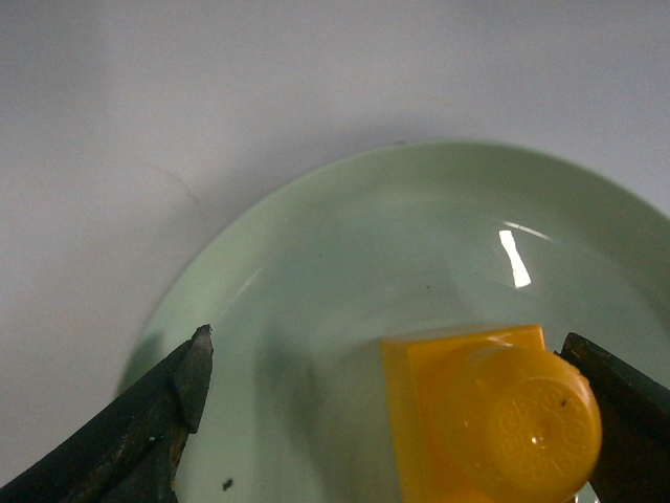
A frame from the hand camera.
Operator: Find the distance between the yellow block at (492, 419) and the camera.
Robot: 2.5in
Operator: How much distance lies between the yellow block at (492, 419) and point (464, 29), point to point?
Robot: 5.6in
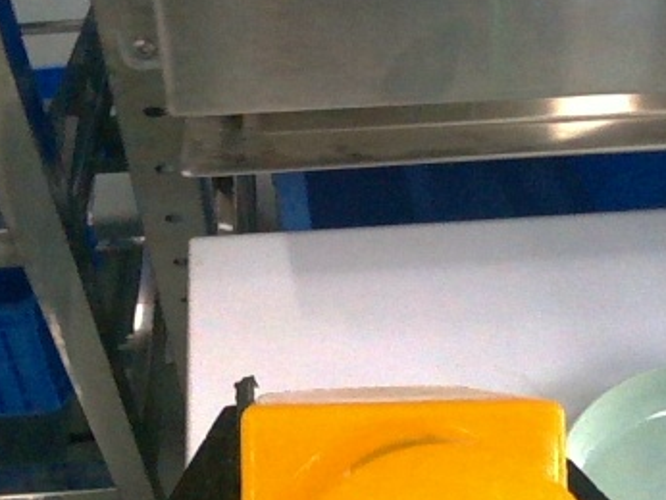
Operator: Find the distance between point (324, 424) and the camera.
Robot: 2.9in
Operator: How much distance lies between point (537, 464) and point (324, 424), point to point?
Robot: 0.8in
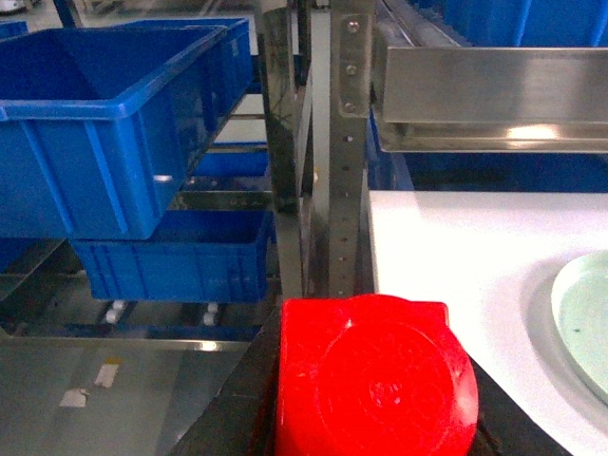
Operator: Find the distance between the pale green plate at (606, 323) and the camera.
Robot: 13.8in
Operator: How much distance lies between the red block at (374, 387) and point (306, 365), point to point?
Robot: 0.4in
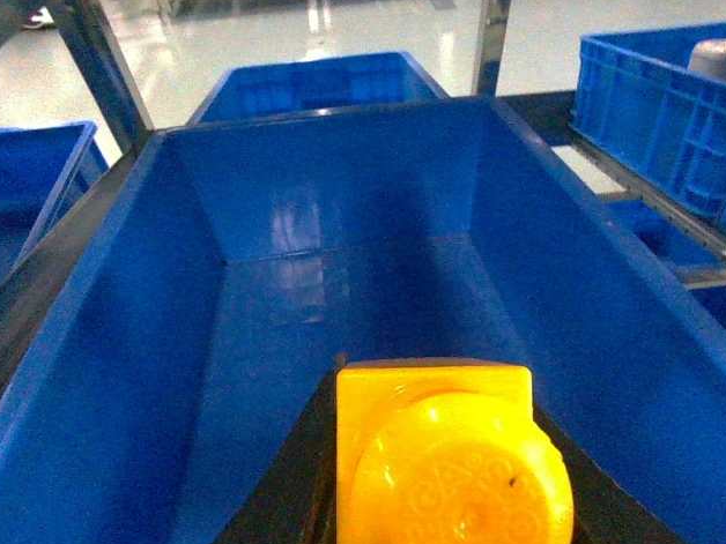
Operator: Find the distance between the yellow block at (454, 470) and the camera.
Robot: 2.4in
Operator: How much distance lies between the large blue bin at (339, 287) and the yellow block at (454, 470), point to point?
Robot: 19.0in
